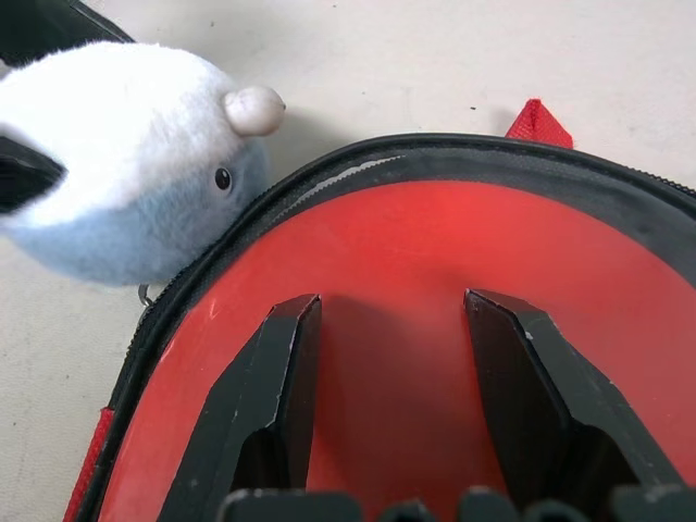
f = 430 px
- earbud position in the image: Can't see any earbud
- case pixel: x=435, y=327
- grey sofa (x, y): No grey sofa in this image
